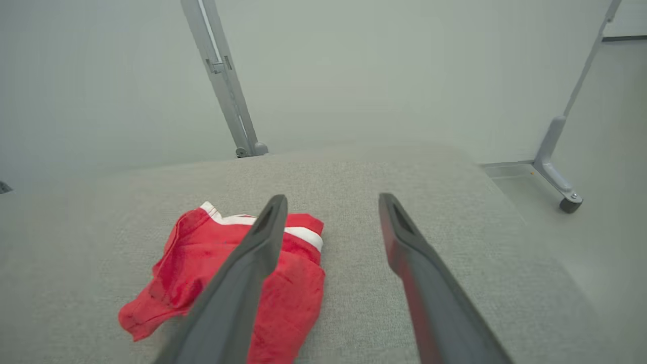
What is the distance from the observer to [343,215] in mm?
329

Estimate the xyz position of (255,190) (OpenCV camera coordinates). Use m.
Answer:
(-0.105, 0.015, 0.387)

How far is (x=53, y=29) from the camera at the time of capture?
1.788 feet

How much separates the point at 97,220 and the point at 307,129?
1.759ft

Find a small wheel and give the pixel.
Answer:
(570, 203)

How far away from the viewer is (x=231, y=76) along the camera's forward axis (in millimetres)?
650

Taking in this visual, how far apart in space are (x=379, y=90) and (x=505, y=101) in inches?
15.27

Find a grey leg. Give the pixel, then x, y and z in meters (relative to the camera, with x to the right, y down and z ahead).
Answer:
[551,146], at (0.777, -0.114, 0.817)

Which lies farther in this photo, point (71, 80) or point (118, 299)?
point (71, 80)

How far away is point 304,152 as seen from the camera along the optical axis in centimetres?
49.3

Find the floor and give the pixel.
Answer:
[606, 243]

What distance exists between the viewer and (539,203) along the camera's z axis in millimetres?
790

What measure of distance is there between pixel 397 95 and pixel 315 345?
65.2 centimetres

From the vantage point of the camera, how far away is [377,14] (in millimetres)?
575

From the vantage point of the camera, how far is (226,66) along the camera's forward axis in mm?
633

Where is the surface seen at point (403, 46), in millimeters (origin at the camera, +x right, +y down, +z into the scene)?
(202, -337, 619)

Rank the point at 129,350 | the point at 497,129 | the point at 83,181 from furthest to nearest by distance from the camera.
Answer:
1. the point at 497,129
2. the point at 83,181
3. the point at 129,350

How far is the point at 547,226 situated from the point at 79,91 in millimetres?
1386

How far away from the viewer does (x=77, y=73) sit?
2.012ft

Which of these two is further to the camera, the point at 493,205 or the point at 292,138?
the point at 292,138
